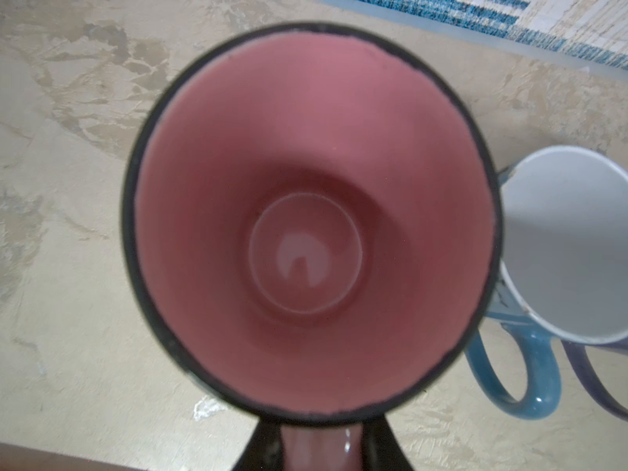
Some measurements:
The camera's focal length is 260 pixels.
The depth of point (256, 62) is 6.6 cm.
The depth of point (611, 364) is 21.0 cm.
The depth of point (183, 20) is 23.5 cm.
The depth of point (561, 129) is 24.2 cm.
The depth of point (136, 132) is 21.5 cm.
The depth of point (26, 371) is 18.4 cm.
